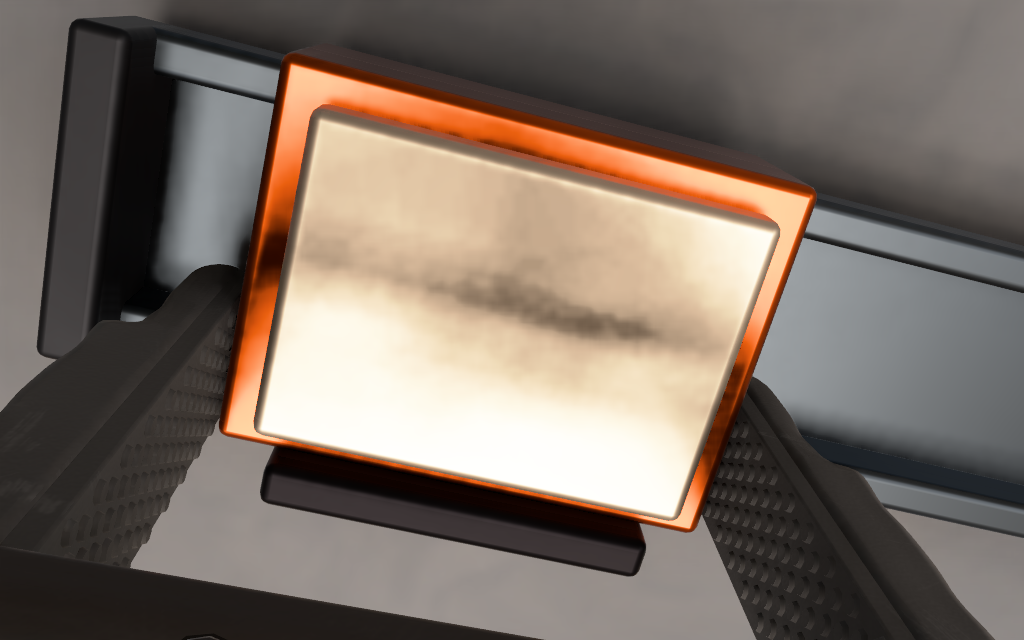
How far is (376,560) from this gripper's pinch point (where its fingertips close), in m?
0.070

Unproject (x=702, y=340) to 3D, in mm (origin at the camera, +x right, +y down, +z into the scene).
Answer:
(31, 3, 153)

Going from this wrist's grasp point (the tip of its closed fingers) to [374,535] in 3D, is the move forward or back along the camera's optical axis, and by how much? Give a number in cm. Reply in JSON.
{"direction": "forward", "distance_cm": 4.1}

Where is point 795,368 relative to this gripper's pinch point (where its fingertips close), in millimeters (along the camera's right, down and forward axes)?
(68, -1, 17)

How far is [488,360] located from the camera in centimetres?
15.3

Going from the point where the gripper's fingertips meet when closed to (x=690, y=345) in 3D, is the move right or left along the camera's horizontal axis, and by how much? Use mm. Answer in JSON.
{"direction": "right", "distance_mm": 36}

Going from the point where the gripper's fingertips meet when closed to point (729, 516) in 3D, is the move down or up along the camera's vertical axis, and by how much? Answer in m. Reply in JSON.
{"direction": "down", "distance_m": 0.023}

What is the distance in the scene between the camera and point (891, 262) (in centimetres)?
19.5

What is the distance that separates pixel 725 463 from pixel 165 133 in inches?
4.89

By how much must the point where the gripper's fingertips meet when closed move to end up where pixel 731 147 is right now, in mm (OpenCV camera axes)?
(53, -48, 13)

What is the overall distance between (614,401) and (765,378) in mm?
61

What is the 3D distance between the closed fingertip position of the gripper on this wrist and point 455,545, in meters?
0.062

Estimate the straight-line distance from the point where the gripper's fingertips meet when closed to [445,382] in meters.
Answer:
0.032

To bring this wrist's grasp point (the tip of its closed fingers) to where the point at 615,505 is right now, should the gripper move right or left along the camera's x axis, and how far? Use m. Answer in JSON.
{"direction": "right", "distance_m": 0.024}

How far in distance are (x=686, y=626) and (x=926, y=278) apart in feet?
0.347

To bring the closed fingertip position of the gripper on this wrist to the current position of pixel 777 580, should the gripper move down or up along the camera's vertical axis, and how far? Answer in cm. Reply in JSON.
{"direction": "down", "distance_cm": 2.8}

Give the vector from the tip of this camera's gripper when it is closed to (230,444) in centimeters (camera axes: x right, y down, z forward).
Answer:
(-5.9, 1.8, 3.1)

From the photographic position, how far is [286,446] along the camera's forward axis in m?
0.165

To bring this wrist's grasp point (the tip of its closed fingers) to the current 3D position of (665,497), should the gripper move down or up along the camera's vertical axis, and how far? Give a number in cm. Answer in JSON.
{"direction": "down", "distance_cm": 2.0}

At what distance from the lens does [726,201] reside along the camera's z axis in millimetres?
153
